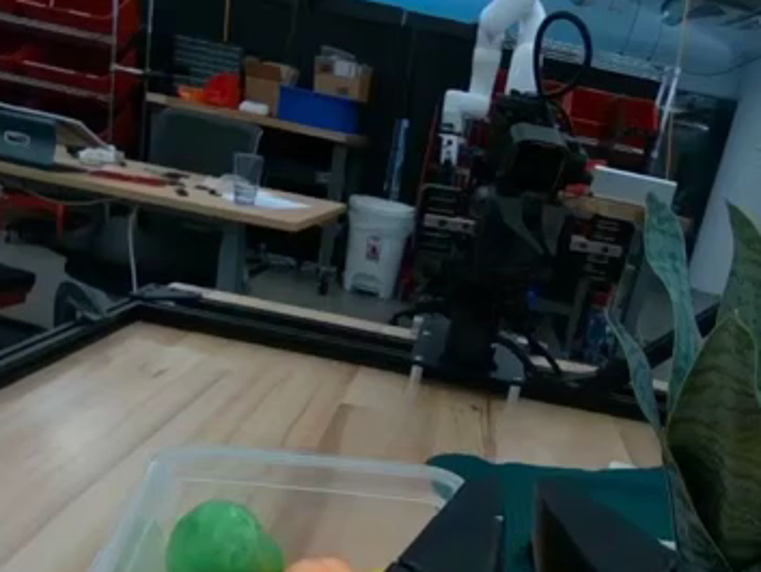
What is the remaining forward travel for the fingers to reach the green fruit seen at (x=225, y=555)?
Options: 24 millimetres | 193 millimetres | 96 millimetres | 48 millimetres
193 millimetres
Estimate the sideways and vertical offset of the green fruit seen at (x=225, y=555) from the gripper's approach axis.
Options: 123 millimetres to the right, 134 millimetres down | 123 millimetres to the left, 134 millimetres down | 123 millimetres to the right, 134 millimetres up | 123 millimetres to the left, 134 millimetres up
123 millimetres to the left, 134 millimetres down
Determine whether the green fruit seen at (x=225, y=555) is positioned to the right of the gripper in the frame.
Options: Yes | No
No
